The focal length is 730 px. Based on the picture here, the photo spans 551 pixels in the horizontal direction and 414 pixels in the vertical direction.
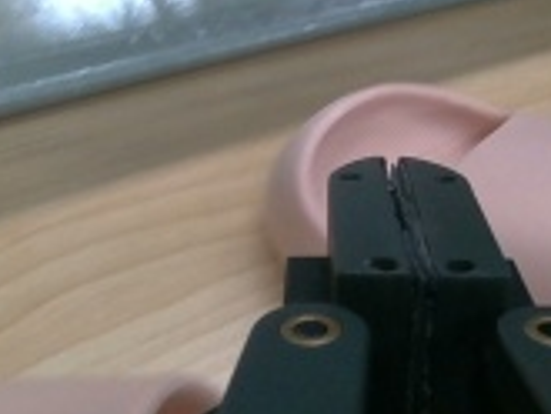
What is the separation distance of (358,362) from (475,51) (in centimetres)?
29.1

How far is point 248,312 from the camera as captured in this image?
240mm

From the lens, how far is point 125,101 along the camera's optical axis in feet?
0.960

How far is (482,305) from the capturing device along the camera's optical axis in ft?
0.265

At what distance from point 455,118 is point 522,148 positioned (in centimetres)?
5.4

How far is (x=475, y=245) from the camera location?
3.46 inches

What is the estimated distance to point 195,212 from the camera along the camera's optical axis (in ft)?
0.863

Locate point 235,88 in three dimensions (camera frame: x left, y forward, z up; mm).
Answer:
(16, 303, 49)

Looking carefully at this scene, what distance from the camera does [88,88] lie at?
29.1 centimetres

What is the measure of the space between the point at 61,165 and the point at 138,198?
0.102 feet

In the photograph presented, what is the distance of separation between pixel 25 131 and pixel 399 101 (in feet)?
0.453

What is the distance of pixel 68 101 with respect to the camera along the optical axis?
29.0 centimetres

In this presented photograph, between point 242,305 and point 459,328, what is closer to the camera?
point 459,328

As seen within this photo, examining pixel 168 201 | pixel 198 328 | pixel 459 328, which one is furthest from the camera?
pixel 168 201

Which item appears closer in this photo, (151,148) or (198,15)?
(151,148)

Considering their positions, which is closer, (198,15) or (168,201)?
(168,201)

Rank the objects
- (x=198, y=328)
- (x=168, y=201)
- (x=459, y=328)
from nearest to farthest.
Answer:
(x=459, y=328) → (x=198, y=328) → (x=168, y=201)

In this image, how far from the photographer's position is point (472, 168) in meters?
0.209

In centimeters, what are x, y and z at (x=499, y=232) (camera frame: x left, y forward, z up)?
(-6.2, 19.4, -0.7)

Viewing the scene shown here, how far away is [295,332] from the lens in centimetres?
7.8

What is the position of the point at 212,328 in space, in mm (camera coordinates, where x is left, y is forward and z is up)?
(20, 235, -39)

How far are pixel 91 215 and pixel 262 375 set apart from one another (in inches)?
7.82
